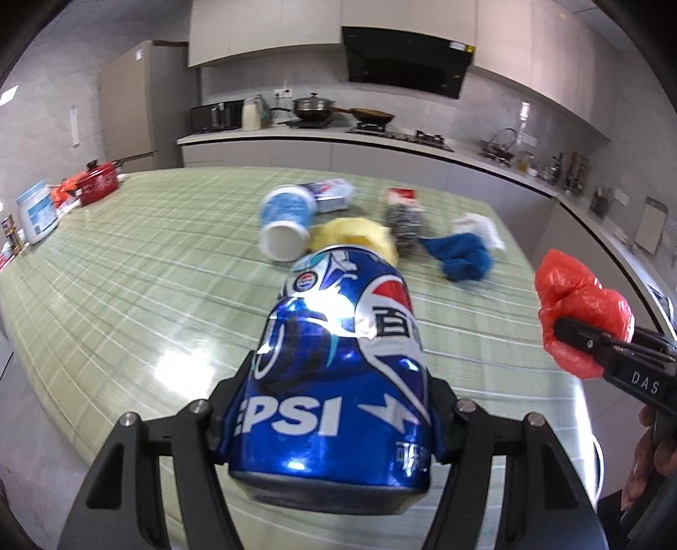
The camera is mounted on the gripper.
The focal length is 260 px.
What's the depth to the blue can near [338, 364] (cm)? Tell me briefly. Measured from the camera, the blue can near [338, 364] is 7.5 centimeters away.
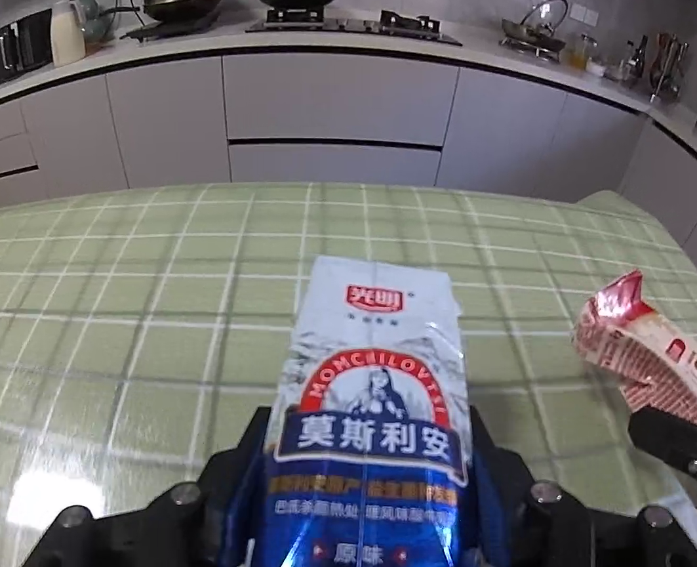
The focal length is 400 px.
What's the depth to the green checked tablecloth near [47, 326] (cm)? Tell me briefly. Measured from the camera, the green checked tablecloth near [47, 326] is 18.2 centimeters away.
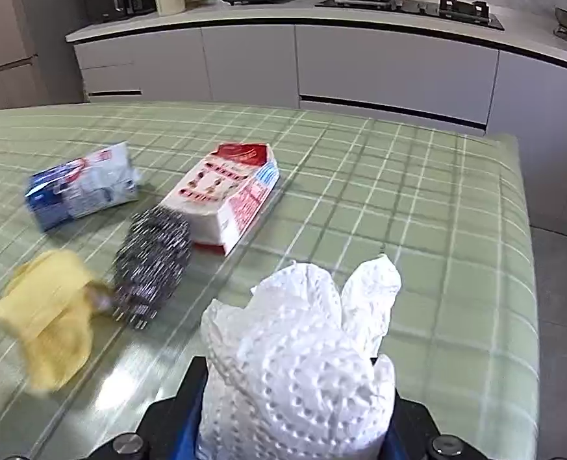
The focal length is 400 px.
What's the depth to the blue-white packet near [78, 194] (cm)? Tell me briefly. Measured from the camera, the blue-white packet near [78, 194] is 30.7 centimeters away.
